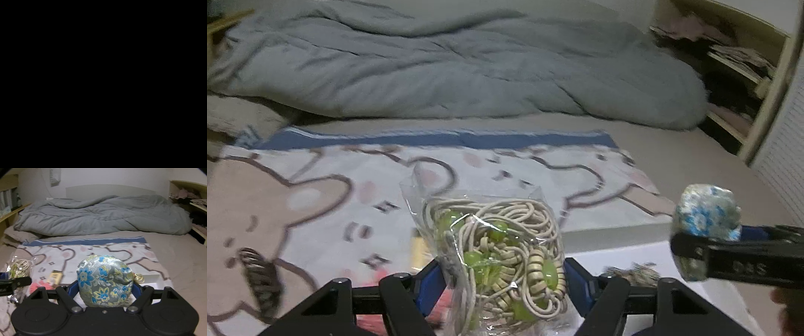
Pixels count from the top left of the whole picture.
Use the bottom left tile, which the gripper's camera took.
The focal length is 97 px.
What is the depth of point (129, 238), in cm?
64.8
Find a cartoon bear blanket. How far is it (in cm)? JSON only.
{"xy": [67, 257], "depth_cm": 48.7}
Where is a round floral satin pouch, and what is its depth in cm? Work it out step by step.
Location: (105, 282)
Edge pixels: (77, 281), (133, 281)
Span in pixels = 133 - 77 = 56 px
Real span ~ 7.2 cm
Depth = focal length * real span / span in pixels = 97 * 7.2 / 56 = 12.5 cm
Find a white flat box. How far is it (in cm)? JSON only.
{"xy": [151, 280], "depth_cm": 34.0}
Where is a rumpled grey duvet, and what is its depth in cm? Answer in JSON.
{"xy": [101, 217], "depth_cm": 72.4}
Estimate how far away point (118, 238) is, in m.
0.640
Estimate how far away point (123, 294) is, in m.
0.114
